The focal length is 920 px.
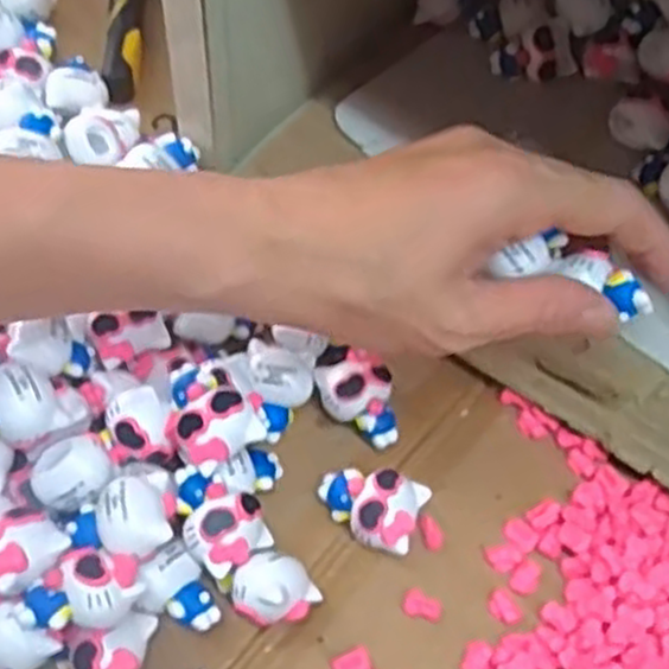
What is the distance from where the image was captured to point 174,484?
0.291 meters

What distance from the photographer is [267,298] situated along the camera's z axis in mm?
258

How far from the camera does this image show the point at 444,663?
0.293m

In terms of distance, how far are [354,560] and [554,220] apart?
0.430 ft

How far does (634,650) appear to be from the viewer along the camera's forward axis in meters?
0.285

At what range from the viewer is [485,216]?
10.43 inches

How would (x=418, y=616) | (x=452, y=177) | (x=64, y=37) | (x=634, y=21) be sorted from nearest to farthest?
(x=452, y=177), (x=418, y=616), (x=634, y=21), (x=64, y=37)

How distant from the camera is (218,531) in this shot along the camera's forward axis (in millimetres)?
280

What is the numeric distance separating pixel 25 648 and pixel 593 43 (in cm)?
32.9

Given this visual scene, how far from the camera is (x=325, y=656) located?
0.291 meters

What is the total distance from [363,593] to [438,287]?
0.362 ft

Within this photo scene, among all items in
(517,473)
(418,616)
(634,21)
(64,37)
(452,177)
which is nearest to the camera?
(452,177)

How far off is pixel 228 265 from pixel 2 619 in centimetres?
12.2

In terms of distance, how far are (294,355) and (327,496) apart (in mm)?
53

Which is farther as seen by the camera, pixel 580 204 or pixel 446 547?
pixel 446 547

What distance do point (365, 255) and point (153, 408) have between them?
0.304 ft

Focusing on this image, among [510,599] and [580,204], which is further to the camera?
[510,599]

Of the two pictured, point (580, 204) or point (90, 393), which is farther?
point (90, 393)

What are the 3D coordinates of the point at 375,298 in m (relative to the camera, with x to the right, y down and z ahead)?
(0.011, -0.010, 0.255)

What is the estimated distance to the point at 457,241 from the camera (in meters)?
0.263

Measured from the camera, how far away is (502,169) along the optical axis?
26.6 cm

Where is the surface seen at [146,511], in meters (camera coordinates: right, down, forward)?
(-0.057, 0.053, 0.274)

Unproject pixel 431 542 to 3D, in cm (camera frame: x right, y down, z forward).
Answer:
(3.3, 7.1, 31.3)
